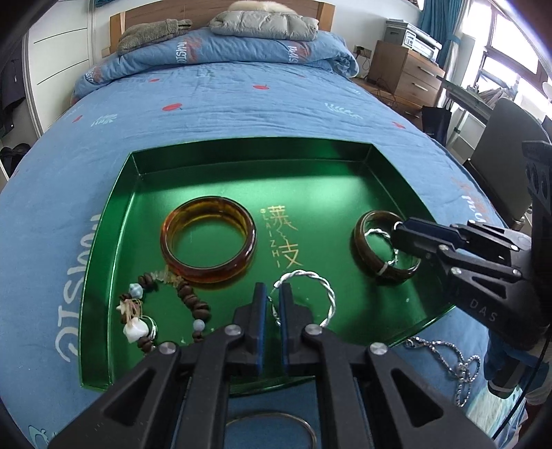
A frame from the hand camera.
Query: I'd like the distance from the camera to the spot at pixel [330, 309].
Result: about 13.5 cm
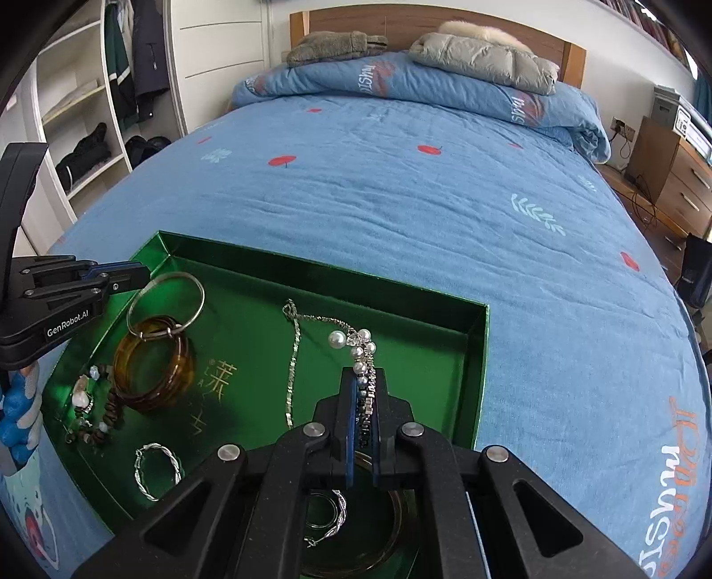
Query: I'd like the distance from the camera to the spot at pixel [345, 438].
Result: about 6.9 cm
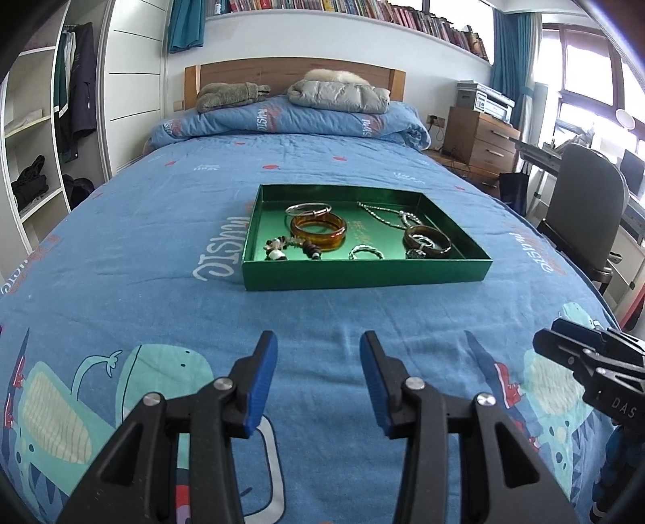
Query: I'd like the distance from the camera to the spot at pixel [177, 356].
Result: about 17.7 cm
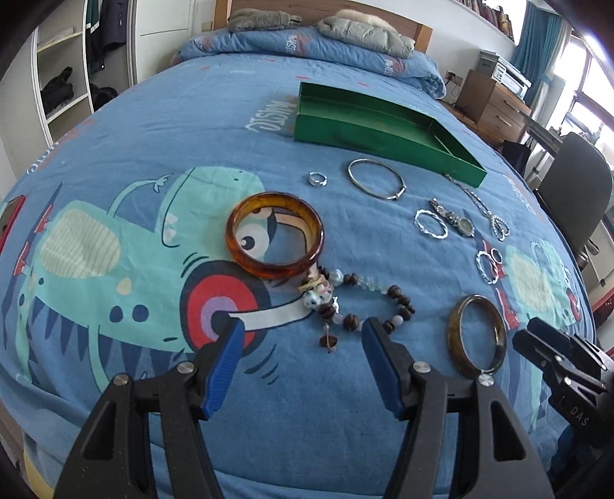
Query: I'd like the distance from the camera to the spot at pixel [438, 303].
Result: about 16.6 cm
